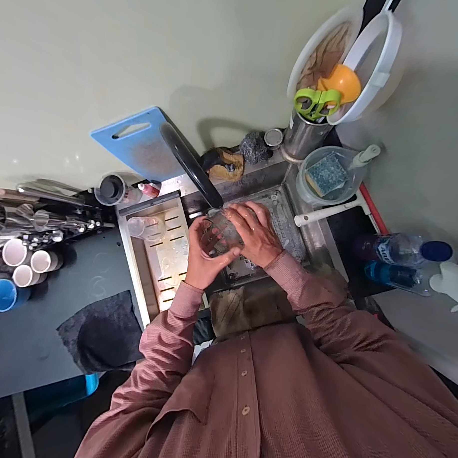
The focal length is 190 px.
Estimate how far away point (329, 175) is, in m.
0.469
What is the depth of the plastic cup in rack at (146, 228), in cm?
61.1
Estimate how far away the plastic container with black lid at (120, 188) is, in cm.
56.8
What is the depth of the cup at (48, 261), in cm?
60.9
